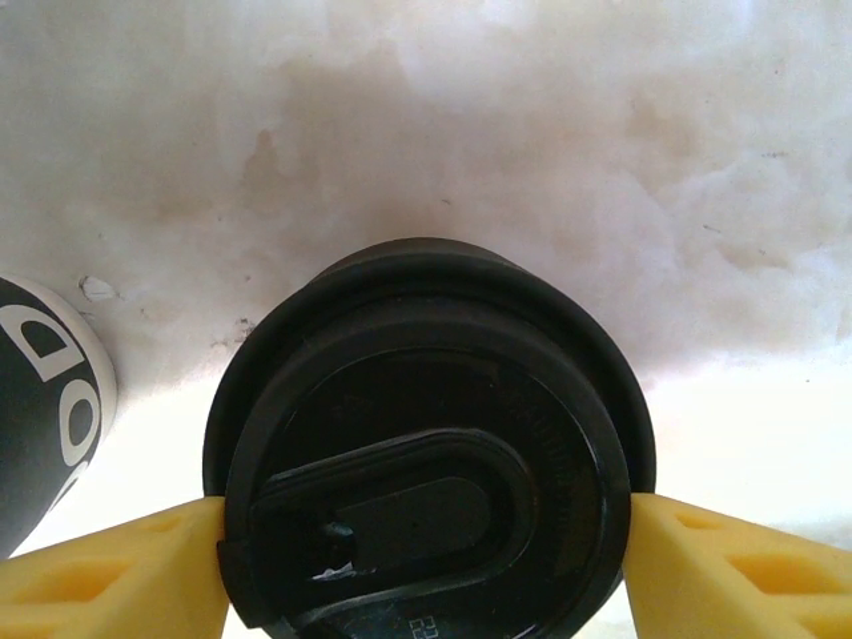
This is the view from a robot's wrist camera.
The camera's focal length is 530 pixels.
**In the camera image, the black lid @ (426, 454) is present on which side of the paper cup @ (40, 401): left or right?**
right

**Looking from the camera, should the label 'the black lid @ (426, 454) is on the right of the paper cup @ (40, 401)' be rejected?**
no

